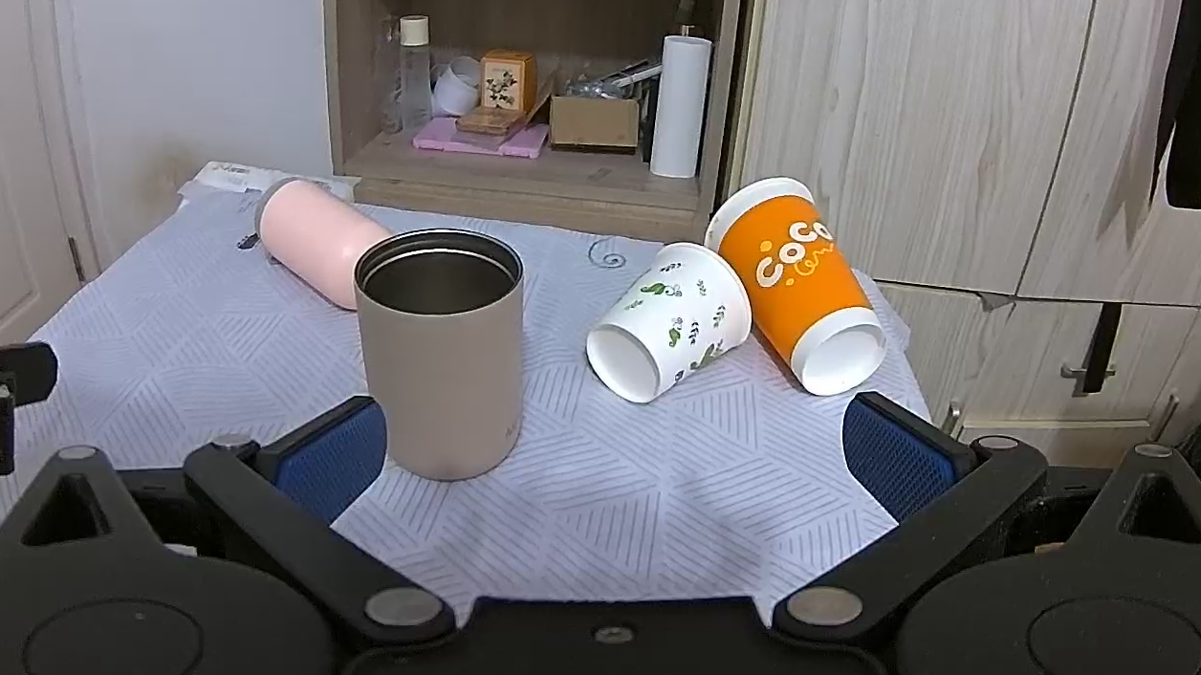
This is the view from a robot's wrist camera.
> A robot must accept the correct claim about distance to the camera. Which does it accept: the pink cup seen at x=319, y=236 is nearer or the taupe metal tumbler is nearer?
the taupe metal tumbler is nearer
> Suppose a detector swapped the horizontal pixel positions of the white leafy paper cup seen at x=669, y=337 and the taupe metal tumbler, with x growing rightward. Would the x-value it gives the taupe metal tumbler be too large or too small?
too large
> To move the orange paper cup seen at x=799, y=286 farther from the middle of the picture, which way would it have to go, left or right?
right
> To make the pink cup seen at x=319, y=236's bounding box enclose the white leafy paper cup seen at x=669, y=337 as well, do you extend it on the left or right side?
right
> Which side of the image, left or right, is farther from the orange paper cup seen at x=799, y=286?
left
